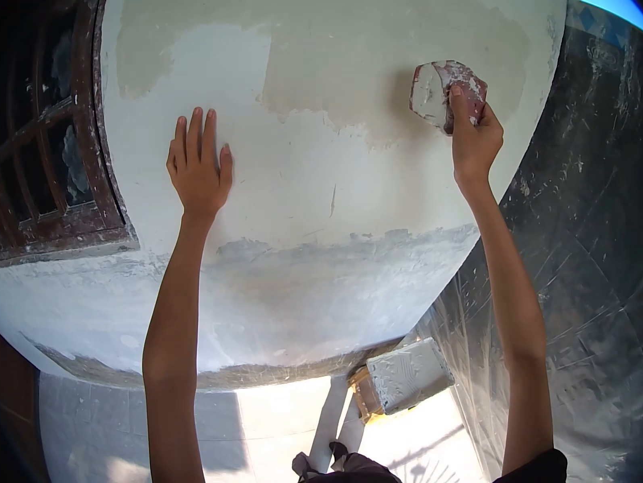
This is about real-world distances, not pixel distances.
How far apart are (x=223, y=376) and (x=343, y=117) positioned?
116.2cm

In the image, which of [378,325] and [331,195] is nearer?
[331,195]

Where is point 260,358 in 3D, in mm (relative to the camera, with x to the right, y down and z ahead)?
(-259, 476, 910)

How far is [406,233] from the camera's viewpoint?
1.840 ft

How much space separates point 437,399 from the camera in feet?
3.71

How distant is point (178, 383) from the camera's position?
192 mm

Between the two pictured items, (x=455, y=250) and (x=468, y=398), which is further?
(x=468, y=398)

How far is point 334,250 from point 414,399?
31.95 inches

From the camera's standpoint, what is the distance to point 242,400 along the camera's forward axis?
1172 mm

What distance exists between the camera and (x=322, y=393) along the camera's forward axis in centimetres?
126.6

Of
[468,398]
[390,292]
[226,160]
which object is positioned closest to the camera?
[226,160]

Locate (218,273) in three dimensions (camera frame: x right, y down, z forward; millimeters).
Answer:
(-224, 69, 500)

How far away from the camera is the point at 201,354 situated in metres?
0.77

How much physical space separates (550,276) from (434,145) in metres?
0.56

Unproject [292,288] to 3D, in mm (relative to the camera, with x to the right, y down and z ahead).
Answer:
(-72, 114, 596)

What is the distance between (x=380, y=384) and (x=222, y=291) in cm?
78.3

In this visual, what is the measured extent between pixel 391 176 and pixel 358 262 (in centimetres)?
23.0

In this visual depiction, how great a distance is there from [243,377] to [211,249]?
34.96 inches

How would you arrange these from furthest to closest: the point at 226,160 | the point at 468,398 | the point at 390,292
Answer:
1. the point at 468,398
2. the point at 390,292
3. the point at 226,160

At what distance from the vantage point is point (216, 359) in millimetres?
838

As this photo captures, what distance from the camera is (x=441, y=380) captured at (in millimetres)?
890

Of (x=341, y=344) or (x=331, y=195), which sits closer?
(x=331, y=195)

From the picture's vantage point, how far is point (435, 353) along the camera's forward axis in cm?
99.1
